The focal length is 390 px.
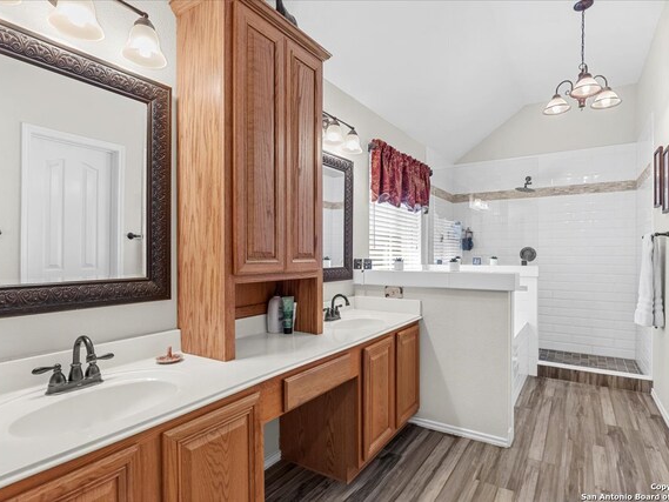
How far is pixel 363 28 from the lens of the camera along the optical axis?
8.75 feet

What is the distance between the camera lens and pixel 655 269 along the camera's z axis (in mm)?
2983

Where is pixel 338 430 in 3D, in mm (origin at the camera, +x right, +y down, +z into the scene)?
(21, 1008, 2182)

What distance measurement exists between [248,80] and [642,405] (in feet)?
12.6

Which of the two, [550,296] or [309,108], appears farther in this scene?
[550,296]

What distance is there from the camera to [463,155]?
5426 mm

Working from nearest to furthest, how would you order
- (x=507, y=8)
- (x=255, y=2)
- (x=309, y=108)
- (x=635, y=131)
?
(x=255, y=2), (x=309, y=108), (x=507, y=8), (x=635, y=131)

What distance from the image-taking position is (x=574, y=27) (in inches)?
140

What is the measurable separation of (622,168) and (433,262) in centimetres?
242

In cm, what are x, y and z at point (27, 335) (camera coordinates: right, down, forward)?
(-106, 29, 137)

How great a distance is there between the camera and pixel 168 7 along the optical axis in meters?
1.80

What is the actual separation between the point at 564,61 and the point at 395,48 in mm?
2365

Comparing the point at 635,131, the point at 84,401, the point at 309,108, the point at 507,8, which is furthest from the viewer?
the point at 635,131

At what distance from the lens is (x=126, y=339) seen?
1.62m

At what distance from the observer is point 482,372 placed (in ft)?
8.53

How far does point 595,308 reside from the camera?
4.54 meters

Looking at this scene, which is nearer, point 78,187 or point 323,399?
point 78,187

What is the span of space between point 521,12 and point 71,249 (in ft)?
12.2

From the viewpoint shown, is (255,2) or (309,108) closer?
(255,2)

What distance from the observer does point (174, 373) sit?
1.51 meters

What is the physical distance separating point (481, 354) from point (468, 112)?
9.72 ft

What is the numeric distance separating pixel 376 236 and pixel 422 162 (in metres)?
1.37

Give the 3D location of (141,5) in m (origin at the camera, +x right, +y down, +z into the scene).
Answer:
(-0.83, -1.06, 1.70)
